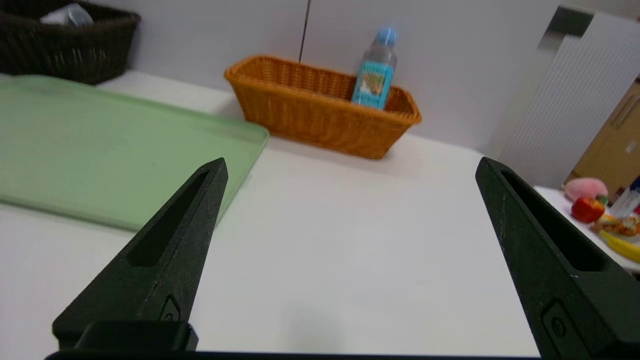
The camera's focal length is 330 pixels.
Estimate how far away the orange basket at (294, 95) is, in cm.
46.1
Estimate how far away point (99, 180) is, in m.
0.324
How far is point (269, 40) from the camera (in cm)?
58.9
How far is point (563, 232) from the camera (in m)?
0.091
